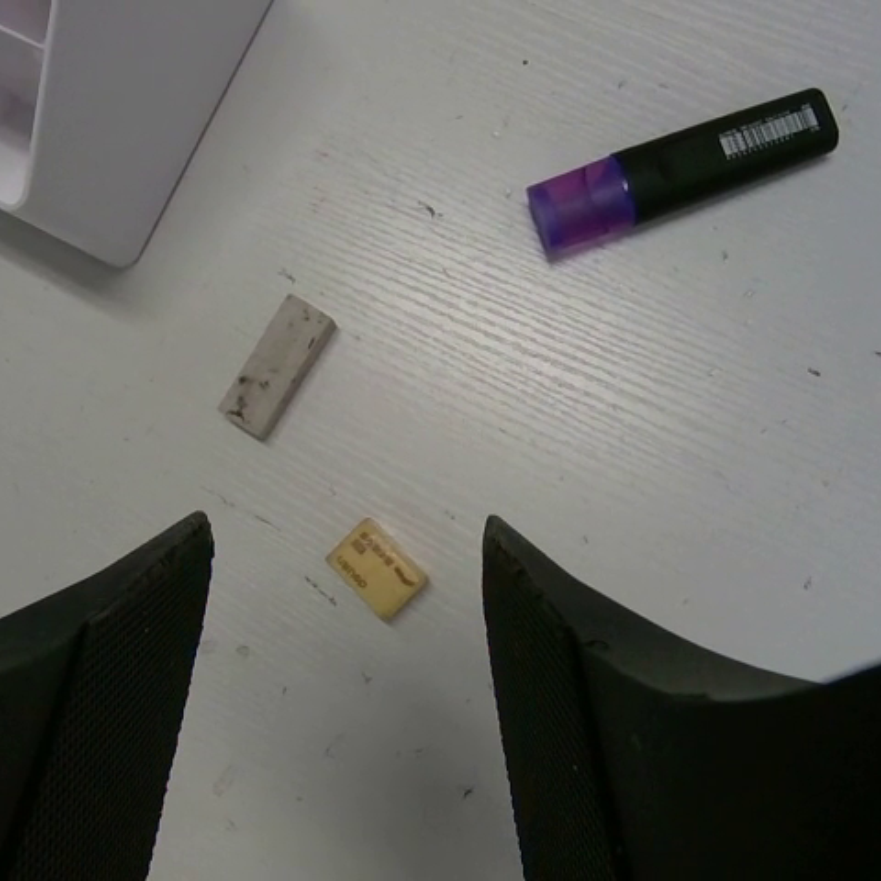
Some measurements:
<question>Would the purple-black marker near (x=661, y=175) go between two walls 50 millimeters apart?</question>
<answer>Yes.</answer>
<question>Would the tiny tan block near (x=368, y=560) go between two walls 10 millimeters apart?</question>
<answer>No.</answer>
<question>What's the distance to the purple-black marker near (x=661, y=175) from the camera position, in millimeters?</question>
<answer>250 millimeters or so.</answer>
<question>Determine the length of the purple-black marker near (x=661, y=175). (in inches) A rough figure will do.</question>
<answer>Maybe 4 inches.</answer>
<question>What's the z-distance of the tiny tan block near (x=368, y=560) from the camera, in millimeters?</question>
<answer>The camera is 265 millimeters from the tiny tan block near (x=368, y=560).</answer>
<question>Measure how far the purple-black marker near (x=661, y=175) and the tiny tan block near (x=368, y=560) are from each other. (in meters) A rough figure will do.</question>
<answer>I'd say 0.17 meters.</answer>
